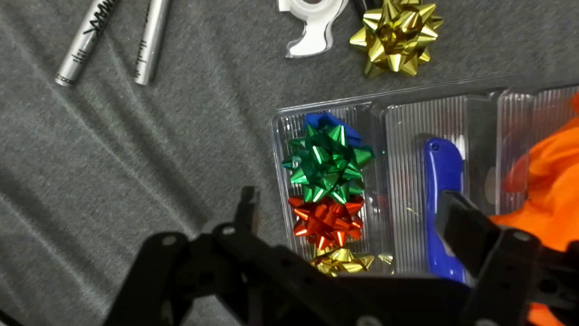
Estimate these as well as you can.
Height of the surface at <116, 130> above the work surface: 0.0 cm.
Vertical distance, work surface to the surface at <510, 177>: 9.1 cm.
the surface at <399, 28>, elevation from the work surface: 2.7 cm.
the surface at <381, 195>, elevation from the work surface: 3.0 cm.
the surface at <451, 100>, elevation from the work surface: 4.7 cm.
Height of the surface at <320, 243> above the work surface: 2.8 cm.
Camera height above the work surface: 29.9 cm.
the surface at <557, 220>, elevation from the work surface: 13.4 cm.
